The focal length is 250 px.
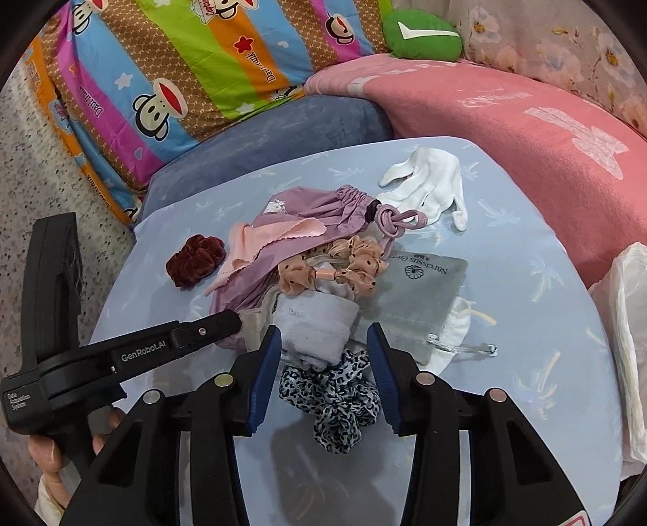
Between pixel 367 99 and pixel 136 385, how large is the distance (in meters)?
0.780

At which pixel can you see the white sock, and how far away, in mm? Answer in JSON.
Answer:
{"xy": [320, 323], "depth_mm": 137}

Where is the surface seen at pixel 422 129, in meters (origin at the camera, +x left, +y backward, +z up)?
(-0.211, -0.453, 0.311)

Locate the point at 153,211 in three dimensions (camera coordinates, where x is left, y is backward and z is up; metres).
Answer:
(0.409, -0.484, 0.146)

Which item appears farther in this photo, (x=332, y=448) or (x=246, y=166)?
(x=246, y=166)

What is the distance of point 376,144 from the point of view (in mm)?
356

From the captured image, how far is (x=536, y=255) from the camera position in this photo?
16.8 centimetres

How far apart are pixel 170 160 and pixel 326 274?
34.45 inches

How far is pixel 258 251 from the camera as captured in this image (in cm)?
17.6

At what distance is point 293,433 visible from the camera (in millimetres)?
143

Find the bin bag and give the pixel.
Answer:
(626, 344)

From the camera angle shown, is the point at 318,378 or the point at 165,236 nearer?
the point at 318,378

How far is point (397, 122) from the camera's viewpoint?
0.528m

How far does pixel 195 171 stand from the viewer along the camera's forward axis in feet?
1.700

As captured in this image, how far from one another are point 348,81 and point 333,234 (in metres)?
0.702

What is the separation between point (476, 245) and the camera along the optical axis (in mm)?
195

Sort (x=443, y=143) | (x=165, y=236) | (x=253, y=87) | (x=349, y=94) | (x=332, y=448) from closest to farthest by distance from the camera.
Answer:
(x=332, y=448) → (x=443, y=143) → (x=165, y=236) → (x=349, y=94) → (x=253, y=87)

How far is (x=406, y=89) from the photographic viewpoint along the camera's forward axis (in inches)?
16.96

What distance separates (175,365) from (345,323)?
180 millimetres
